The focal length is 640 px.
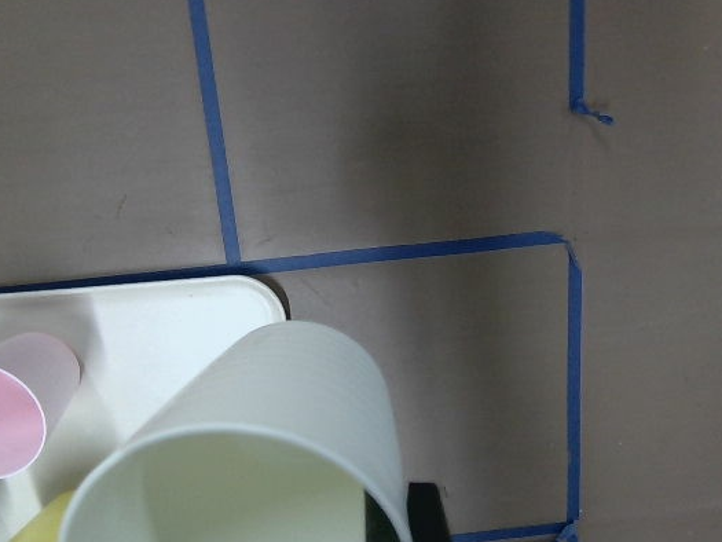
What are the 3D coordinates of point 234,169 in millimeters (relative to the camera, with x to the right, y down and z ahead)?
(-87, -70, 442)

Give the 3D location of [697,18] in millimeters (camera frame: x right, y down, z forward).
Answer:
(230, -173, 441)

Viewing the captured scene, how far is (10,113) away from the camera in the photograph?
1.398 feet

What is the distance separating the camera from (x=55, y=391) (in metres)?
0.40

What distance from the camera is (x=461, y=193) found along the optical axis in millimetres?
453

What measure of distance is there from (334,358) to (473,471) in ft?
1.17

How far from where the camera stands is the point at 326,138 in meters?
0.44

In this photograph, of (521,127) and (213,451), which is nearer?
(213,451)

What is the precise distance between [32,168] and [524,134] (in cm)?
33.8

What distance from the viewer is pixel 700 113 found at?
0.45m

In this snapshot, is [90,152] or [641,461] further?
[641,461]

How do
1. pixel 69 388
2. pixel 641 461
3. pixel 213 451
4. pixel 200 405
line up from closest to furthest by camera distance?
1. pixel 200 405
2. pixel 213 451
3. pixel 69 388
4. pixel 641 461

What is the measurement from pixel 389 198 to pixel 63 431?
291 mm

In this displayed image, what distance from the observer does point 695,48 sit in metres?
0.44

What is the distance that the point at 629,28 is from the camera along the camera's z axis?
43.8 cm

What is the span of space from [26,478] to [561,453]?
401mm

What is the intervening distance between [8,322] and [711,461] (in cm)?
54.0

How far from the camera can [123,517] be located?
156mm

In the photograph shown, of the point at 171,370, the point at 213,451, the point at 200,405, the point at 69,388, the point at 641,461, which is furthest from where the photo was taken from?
the point at 641,461

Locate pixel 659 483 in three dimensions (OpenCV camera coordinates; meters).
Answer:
(0.238, 0.169, 0.503)

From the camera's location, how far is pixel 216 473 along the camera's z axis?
19.3cm

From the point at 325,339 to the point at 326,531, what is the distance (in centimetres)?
5.6

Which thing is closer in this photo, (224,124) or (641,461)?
(224,124)
